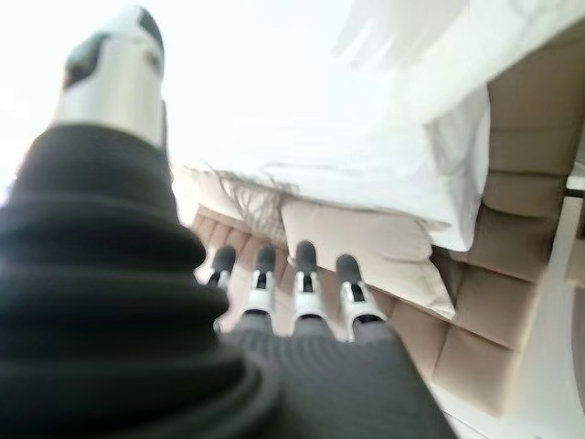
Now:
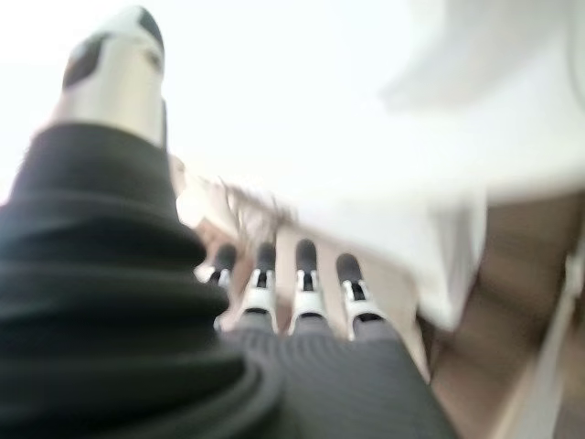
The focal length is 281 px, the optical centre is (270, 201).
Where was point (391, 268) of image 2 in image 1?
[403, 221]
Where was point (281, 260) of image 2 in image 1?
[290, 233]
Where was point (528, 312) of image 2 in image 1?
[534, 232]
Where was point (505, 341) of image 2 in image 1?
[516, 263]
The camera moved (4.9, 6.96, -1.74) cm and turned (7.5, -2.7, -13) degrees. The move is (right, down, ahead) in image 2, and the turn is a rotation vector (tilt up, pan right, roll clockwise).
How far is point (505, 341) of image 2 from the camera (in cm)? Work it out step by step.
Same point in image 1: (516, 263)
Lens distortion: small
Corrected for the turn = (516, 263) rotated by (-7.5, 2.7, 13) degrees = (528, 368)
Shift in y = 368 − 341 = 27 px
Pixels from centre = 368 − 201 = 167 px
Depth = (focal length × move down − pixels from centre × move ahead) / shift = (281 × 6.96 − 167 × (-1.74)) / 27 = (1955.76 − (-290.58)) / 27 = 2246.34 / 27 = 83.2 cm
